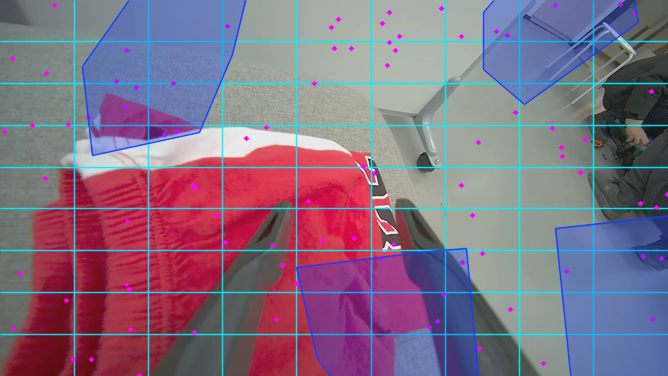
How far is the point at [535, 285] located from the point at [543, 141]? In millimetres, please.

1022 millimetres

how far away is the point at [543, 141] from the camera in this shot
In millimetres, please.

1590 millimetres

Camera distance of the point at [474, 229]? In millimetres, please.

1001 millimetres

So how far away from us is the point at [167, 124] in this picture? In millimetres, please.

160 millimetres

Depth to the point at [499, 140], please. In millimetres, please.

1405 millimetres

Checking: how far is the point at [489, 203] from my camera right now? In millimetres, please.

1126 millimetres

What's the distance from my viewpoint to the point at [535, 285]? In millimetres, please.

1017 millimetres

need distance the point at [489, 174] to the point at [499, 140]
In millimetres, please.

322 millimetres

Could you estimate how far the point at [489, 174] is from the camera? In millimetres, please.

1218 millimetres

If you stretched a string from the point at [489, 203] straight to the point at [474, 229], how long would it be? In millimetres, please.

210 millimetres

